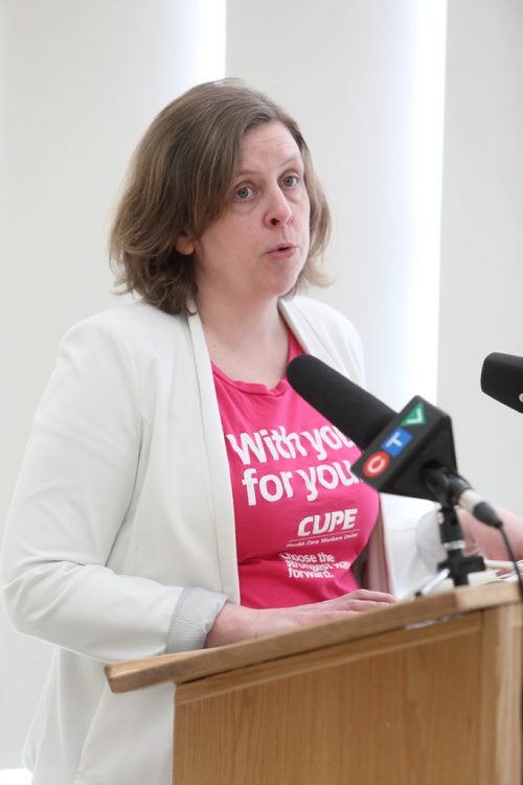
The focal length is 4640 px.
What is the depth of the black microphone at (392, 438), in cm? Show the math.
Edges: (290, 361), (501, 527)
Real span parallel to the image plane ≈ 25.4 cm
Apparent span = √((501 - 290)² + (527 - 361)²) = 268 px
Distance from the camera = focal length · real span / apparent span = 4640 · 25.4 / 268 = 439.8 cm
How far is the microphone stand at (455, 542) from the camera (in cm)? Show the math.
Edges: (441, 506), (479, 572)
Real span parallel to the image plane ≈ 7.2 cm
Apparent span = √((479 - 441)² + (572 - 506)²) = 76 px
Distance from the camera = focal length · real span / apparent span = 4640 · 7.2 / 76 = 439.6 cm
